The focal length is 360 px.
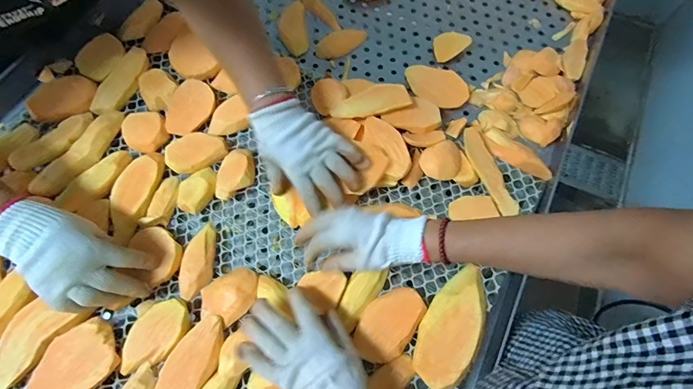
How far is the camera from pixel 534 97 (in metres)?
0.62

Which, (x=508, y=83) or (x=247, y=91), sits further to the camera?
(x=508, y=83)

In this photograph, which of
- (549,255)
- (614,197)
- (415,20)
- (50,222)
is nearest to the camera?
(549,255)

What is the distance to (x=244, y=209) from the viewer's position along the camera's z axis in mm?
561

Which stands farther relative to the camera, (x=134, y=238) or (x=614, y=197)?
(x=614, y=197)

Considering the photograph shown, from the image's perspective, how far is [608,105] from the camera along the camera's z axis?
1.49m

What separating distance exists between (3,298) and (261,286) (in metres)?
0.33

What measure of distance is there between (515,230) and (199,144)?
0.47 m

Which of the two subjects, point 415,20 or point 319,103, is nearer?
point 319,103

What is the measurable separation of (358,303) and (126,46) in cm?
60.2

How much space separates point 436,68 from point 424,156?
0.652ft

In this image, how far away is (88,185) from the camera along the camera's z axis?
20.93 inches

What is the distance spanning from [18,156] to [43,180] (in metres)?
0.07

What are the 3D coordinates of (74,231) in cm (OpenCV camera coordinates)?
(-32.2, 4.4, 43.1)

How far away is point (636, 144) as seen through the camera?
1422 mm

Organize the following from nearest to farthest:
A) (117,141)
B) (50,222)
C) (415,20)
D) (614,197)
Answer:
(50,222)
(117,141)
(415,20)
(614,197)

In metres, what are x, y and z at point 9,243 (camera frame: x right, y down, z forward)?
(-0.378, 0.055, 0.408)

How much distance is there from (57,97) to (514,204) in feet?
2.42

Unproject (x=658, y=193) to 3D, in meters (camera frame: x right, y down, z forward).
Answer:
(1.088, -0.003, 1.268)

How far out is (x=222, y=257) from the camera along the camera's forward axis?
53.1cm

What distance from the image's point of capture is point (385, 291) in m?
0.50

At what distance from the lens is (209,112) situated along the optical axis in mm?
599

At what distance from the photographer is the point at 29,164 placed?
559 mm
